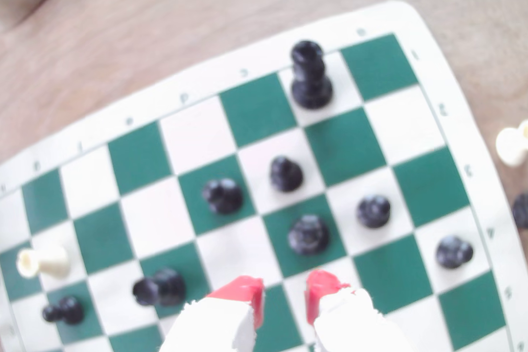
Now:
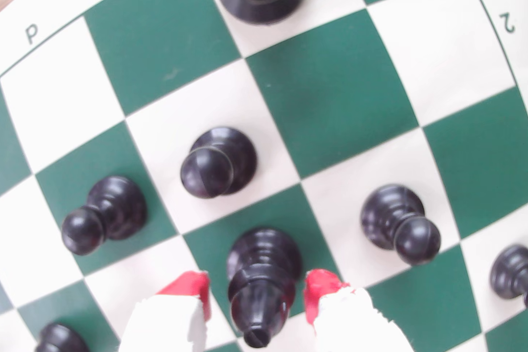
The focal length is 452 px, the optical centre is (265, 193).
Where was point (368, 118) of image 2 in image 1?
[361, 160]
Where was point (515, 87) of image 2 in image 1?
[445, 144]
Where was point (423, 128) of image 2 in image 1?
[390, 166]
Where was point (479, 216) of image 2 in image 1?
[425, 216]
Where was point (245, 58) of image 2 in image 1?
[301, 127]
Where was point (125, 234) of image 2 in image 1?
[227, 211]
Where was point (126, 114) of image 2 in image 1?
[237, 149]
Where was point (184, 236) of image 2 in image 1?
[262, 216]
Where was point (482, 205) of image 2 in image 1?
[426, 210]
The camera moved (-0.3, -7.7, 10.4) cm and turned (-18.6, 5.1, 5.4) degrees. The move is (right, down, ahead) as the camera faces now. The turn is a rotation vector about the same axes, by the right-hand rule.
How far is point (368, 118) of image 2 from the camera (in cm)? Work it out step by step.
Match in image 1: (361, 160)
Lens distortion: small
Without the rotation = (361, 160) rotated by (18.6, -5.1, -5.4) degrees = (315, -3)
Disparity in y = -3 - 118 = -121 px
Pixels from centre = -3 - 193 = -196 px
Depth = (focal length * move down - pixels from centre * move ahead) / disparity = (452 * (-7.7) - (-196) * 10.4) / (-121) = (-3480.4 - (-2038.4)) / (-121) = -1442 / (-121) = 11.9 cm
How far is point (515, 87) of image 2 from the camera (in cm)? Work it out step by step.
Match in image 1: (445, 144)
Lens distortion: too large to triangulate
Depth ~ 11.5 cm
